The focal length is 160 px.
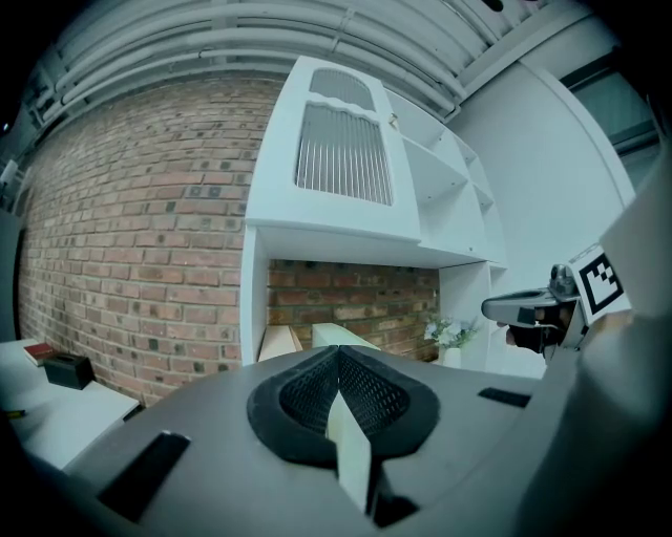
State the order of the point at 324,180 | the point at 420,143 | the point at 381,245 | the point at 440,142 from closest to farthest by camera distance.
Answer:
the point at 324,180 < the point at 381,245 < the point at 440,142 < the point at 420,143

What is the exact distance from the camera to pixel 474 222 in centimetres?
47.1

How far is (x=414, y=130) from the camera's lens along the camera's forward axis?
556 millimetres

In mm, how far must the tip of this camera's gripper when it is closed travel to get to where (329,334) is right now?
244

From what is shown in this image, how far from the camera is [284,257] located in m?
0.43

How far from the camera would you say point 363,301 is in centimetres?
57.8

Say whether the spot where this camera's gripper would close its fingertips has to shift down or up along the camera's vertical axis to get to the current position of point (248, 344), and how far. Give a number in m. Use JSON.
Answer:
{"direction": "down", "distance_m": 0.047}

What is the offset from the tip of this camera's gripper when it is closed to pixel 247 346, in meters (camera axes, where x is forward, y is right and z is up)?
(0.067, -0.124, -0.050)

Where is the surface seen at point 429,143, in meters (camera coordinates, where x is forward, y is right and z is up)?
(0.607, 0.467, 0.626)

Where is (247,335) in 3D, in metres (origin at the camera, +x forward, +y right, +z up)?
(0.180, -0.115, -0.087)

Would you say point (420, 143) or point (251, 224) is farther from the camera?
point (420, 143)

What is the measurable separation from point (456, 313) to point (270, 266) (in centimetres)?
71.8

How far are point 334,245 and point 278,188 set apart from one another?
0.15m

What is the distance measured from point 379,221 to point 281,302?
38.1 cm

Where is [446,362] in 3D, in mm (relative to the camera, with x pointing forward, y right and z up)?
(440, 384, -333)

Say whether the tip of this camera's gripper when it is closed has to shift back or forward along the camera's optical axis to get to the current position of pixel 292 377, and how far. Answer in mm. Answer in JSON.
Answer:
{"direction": "back", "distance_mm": 44}

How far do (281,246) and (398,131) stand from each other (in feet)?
1.34

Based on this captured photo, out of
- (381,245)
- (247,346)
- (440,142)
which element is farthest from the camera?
(440,142)

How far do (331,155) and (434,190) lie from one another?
0.55 metres

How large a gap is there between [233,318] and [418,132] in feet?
3.49

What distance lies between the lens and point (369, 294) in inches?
23.21

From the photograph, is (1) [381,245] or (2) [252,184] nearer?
(2) [252,184]

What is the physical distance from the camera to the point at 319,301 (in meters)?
0.52

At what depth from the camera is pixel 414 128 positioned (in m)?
0.55

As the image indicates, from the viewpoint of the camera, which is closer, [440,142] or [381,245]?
[381,245]

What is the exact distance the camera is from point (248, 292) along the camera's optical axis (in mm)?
188

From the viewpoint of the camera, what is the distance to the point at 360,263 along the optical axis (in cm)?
59.0
